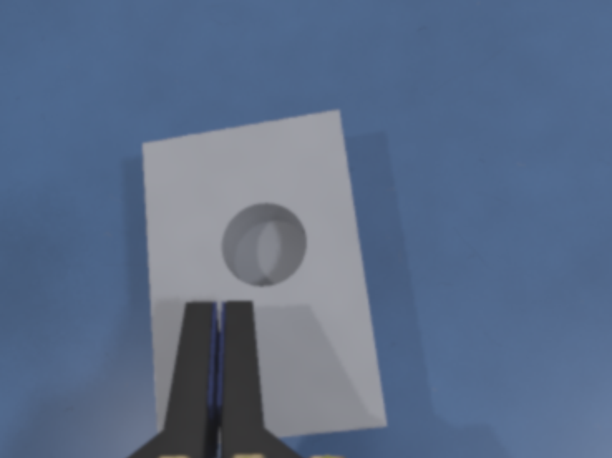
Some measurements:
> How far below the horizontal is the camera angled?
73 deg
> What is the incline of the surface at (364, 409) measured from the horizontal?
0 deg
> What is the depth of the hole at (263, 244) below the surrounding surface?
2cm
